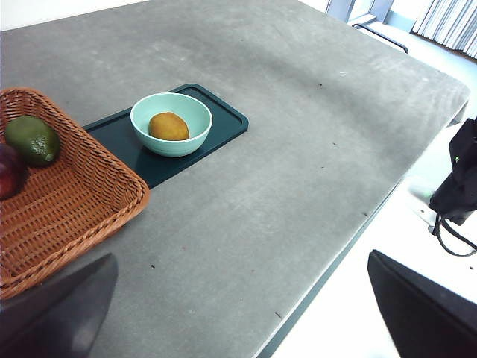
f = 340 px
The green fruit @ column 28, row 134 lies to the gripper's left.
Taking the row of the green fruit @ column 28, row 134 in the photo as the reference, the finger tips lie below it.
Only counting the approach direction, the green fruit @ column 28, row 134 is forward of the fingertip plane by 0.322 meters.
